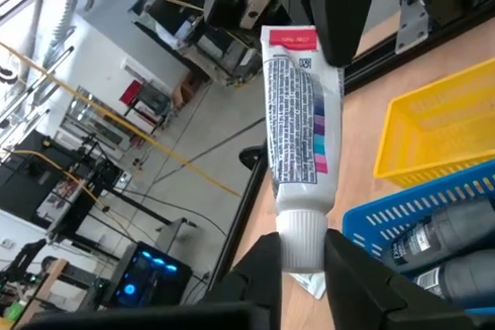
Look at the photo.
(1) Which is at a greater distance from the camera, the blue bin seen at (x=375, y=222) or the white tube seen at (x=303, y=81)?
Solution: The blue bin
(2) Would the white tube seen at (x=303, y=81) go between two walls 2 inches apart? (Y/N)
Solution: Y
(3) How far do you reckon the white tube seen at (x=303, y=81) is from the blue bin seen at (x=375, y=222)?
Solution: About 8.8 inches
